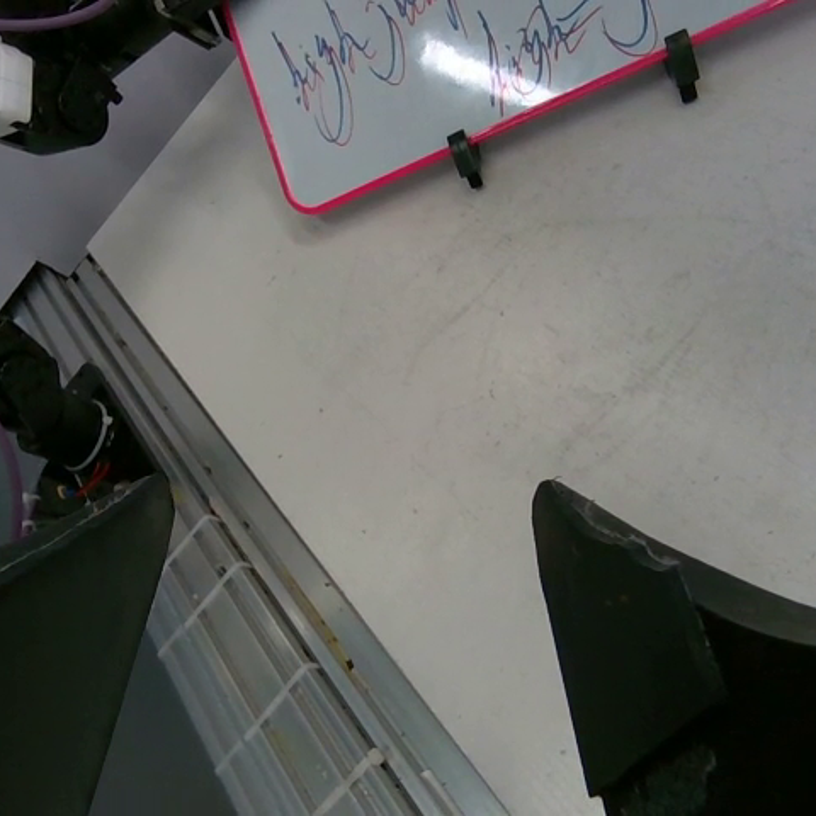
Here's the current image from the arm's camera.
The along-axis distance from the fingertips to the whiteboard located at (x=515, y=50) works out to 39.0 centimetres.
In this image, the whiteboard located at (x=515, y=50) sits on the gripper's right.
